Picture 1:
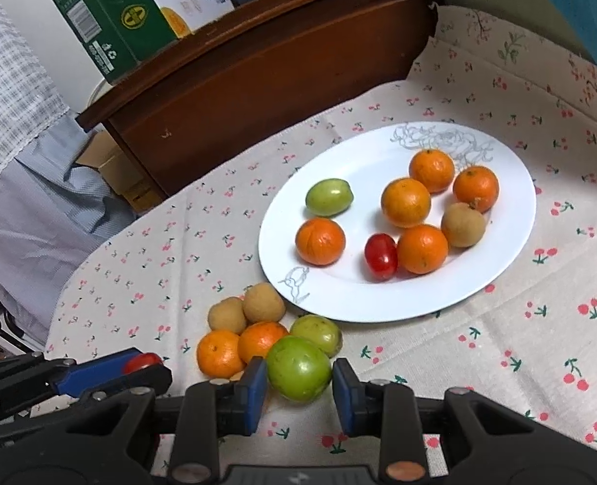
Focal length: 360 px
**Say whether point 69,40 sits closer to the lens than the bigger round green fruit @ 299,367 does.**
Nope

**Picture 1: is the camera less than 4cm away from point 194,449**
Nope

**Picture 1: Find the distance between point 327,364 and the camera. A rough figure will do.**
Approx. 15cm

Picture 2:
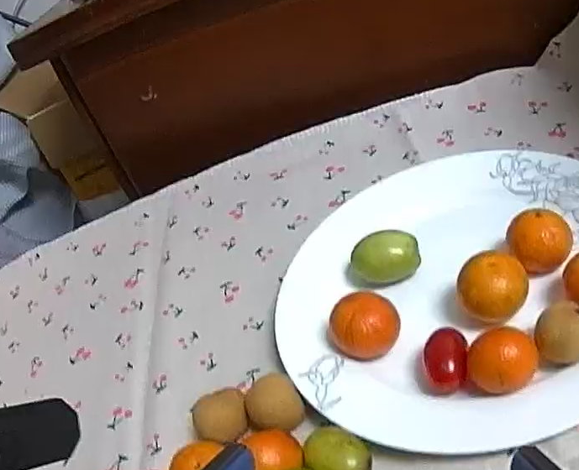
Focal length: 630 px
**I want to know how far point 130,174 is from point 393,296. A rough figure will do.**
Approx. 33cm

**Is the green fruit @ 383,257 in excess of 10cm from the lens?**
Yep

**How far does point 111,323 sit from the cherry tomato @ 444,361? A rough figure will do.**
Approx. 23cm

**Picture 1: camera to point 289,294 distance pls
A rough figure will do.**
Approx. 23cm

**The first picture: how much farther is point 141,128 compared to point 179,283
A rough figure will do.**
Approx. 13cm

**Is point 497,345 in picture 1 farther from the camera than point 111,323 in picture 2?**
Nope

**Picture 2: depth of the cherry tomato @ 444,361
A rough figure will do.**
Approx. 26cm

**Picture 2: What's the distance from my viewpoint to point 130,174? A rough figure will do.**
Approx. 57cm

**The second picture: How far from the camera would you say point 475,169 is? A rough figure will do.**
Approx. 36cm

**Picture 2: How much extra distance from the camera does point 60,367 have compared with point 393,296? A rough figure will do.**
Approx. 7cm

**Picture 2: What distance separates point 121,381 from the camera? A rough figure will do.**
Approx. 35cm

